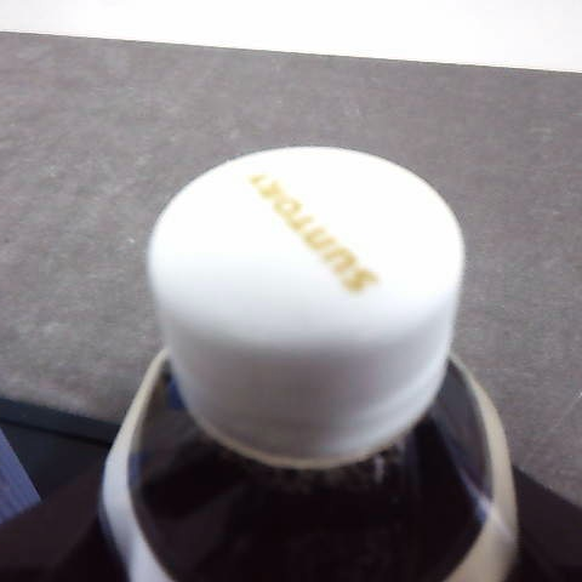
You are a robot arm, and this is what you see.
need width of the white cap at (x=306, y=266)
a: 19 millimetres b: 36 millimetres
b
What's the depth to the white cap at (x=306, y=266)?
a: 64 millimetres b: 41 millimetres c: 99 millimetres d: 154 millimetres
a
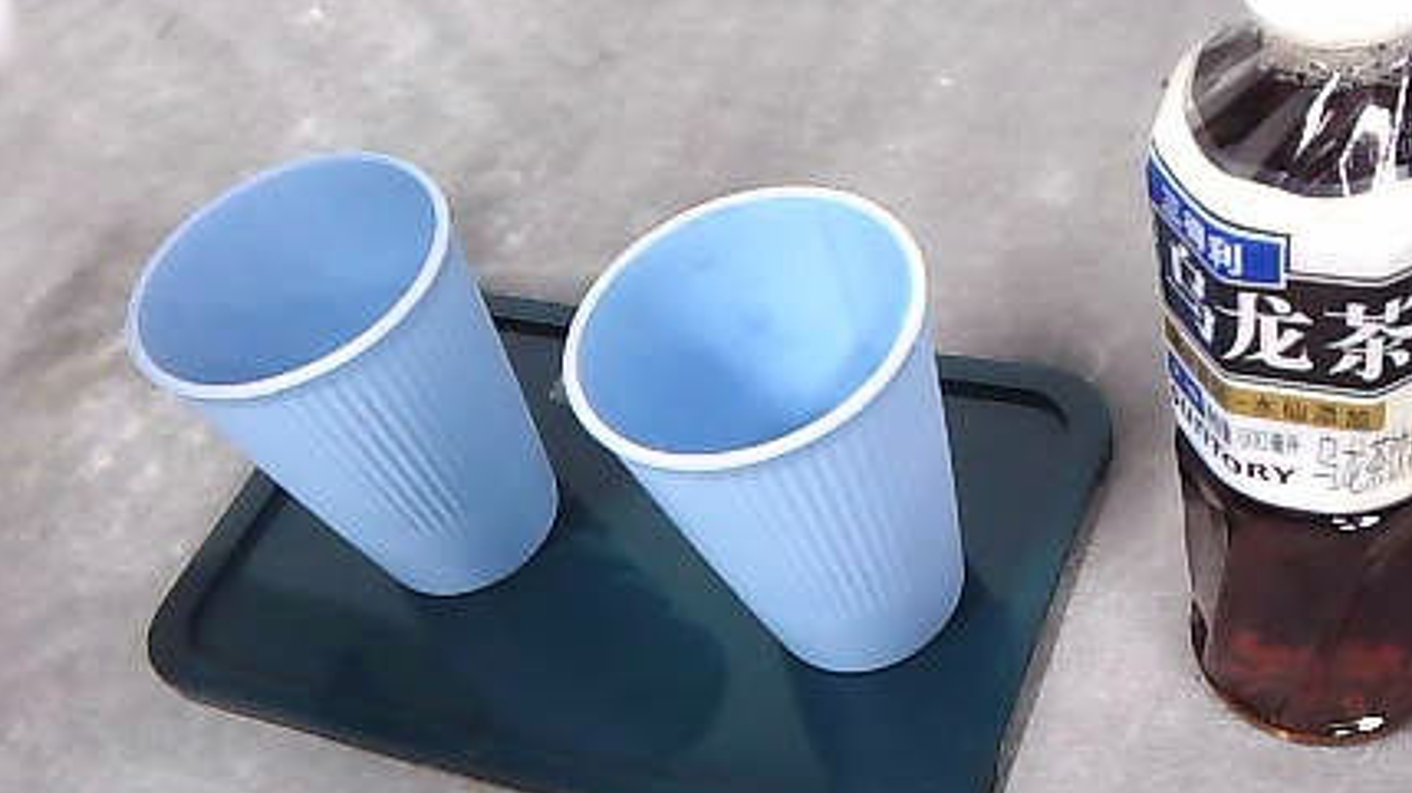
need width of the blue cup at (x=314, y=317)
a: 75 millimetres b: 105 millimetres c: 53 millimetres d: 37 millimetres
a
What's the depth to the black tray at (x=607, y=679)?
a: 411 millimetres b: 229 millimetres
a
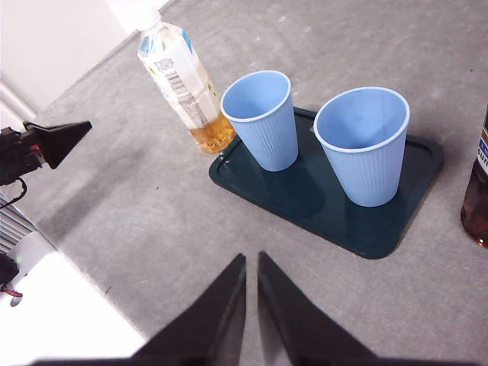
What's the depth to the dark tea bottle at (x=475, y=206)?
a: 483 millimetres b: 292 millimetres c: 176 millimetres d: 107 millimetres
b
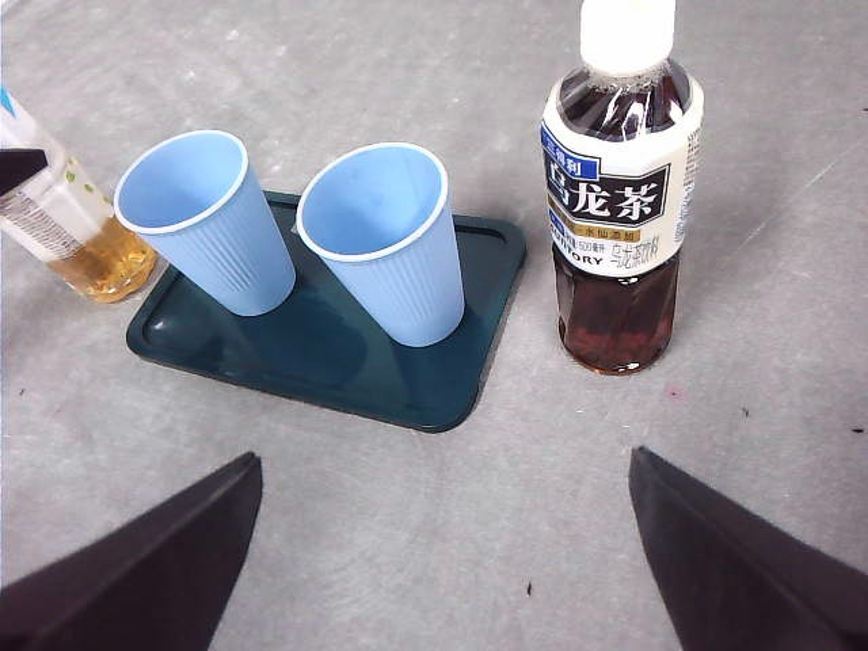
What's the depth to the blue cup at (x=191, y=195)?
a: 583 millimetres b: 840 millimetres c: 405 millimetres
c
